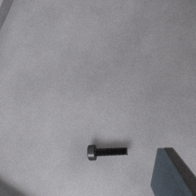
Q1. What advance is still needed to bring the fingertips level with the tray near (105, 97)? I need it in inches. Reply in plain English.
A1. The gripper's remaining advance to be level with the tray near (105, 97) is 3.3 inches.

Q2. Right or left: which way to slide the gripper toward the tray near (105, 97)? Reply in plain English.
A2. The tray near (105, 97) is positioned to the gripper's right.

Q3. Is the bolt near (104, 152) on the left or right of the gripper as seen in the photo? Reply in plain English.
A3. Horizontally, the bolt near (104, 152) is offset from the gripper to the right.

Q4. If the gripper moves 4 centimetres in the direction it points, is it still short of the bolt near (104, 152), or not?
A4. yes

